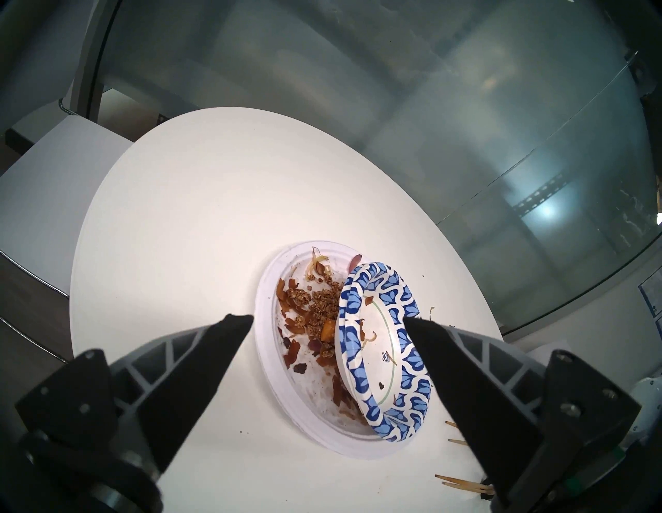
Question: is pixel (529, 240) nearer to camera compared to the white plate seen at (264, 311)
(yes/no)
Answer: No

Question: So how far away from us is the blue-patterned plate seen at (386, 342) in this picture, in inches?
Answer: Approx. 12.6 inches

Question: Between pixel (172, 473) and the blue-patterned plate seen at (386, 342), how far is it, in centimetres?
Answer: Approx. 26.3 centimetres

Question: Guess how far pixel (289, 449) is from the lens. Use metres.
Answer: Approx. 0.192 metres

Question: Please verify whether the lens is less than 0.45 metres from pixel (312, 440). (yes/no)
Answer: Yes

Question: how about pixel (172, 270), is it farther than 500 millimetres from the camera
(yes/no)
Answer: No

